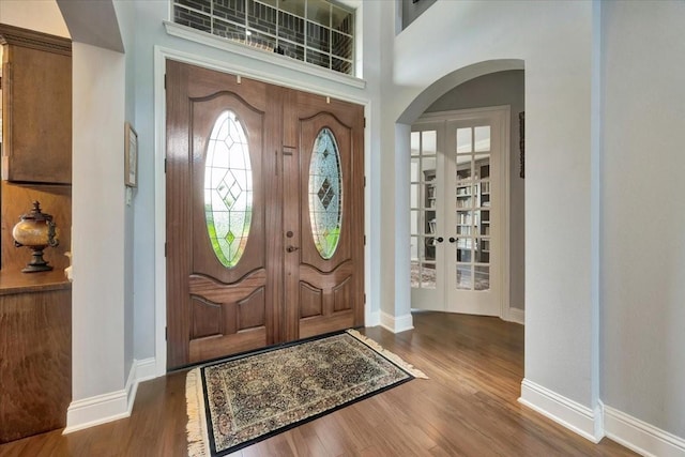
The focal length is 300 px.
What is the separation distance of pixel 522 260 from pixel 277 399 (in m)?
3.01

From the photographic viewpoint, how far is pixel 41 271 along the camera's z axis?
6.40 ft

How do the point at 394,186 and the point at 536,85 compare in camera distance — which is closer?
the point at 536,85

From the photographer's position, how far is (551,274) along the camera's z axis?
180 centimetres

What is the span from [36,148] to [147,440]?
5.91ft

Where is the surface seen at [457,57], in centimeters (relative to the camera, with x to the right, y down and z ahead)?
(92, -137, 240)

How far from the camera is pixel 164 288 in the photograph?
2250 millimetres

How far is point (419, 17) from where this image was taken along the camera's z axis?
2826 millimetres

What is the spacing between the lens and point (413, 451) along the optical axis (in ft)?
4.98

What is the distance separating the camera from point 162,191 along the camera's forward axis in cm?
224

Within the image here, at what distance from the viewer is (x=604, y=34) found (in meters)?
1.63

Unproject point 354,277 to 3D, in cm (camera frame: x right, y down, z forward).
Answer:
(13, 52, 319)

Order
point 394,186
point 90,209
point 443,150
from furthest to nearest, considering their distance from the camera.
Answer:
point 443,150
point 394,186
point 90,209

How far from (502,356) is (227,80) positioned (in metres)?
3.28

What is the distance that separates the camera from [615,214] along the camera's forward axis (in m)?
1.61

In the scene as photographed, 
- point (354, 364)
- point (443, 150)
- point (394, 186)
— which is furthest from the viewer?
point (443, 150)

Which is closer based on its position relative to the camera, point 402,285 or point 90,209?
point 90,209

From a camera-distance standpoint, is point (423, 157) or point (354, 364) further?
point (423, 157)

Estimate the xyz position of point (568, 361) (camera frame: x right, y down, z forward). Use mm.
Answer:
(1296, 760, 1717)

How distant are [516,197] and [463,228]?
67 cm

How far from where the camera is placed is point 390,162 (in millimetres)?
3182

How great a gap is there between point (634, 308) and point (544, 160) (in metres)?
0.92

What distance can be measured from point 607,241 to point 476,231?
208 centimetres
